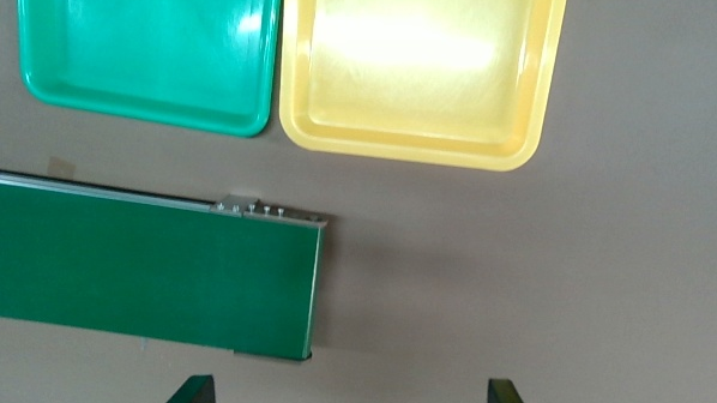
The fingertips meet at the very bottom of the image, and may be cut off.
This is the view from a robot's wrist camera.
- How far to the left or right of where the gripper is pointing is the yellow tray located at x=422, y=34?
- right: 5.0 cm
- Up or down from the gripper's aim in the wrist cam: how far to the yellow tray?
- up: 21.3 cm
- How far must you still advance to be level with the yellow tray?
- around 33.1 cm
